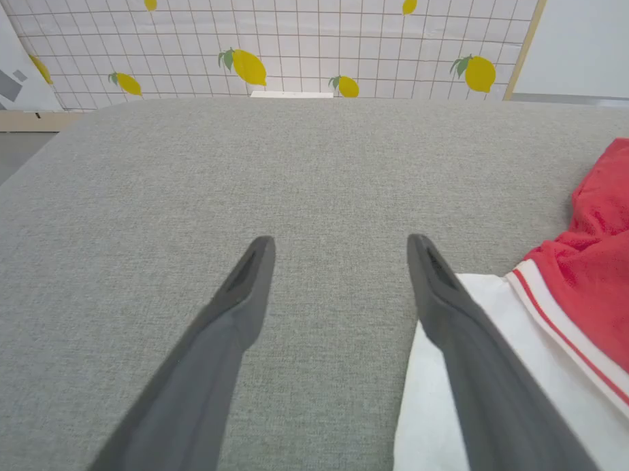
Query: Can you tell how far point [389, 387] is from the camera (cm)? A rough figure will do. Leave out the unit.
Result: 17
Query: Please report the distance between the lens and point [113, 185]. (Unit: cm) A rough figure will do. Leave out the unit.
Result: 28
Query: depth of point [462, 395]
(Unit: cm) A rough figure will do. Leave out the unit.
Result: 7
